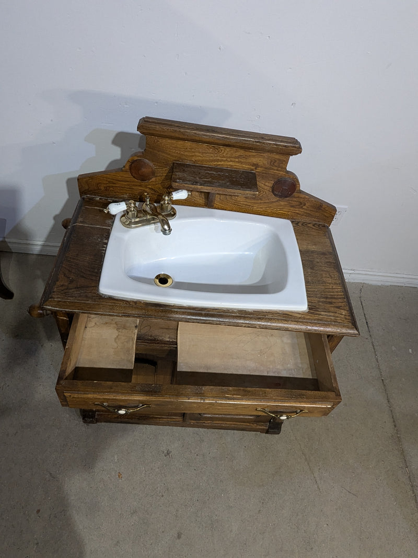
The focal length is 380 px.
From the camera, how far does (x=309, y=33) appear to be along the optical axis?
0.90m

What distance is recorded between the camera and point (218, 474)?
1229 mm

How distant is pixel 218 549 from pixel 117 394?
2.01ft

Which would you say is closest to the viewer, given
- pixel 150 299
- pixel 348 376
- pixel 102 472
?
pixel 150 299

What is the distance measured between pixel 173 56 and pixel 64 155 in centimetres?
48

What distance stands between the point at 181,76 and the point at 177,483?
3.92 ft

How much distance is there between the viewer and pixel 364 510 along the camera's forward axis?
1211 mm

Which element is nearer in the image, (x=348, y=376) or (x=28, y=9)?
(x=28, y=9)

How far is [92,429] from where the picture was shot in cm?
126

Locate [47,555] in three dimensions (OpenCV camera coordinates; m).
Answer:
(-0.45, 0.77, 1.05)

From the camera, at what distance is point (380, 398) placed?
1462 millimetres

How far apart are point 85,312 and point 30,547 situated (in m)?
0.75

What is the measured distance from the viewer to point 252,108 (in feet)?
3.43

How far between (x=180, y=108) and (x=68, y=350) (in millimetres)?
709

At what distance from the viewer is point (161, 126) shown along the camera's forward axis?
89 centimetres

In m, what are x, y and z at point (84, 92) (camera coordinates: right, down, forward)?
(-0.34, -0.50, 1.02)

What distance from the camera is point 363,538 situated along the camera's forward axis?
1.17 m

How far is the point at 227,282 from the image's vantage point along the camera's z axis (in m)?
1.03

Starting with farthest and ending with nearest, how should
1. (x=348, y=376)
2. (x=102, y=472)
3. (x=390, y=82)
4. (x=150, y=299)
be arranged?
1. (x=348, y=376)
2. (x=102, y=472)
3. (x=390, y=82)
4. (x=150, y=299)

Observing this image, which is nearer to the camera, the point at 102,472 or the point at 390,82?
the point at 390,82

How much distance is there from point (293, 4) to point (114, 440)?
1.32 m

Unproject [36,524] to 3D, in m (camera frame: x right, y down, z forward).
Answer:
(-0.50, 0.71, 1.09)

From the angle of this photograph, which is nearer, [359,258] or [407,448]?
[407,448]
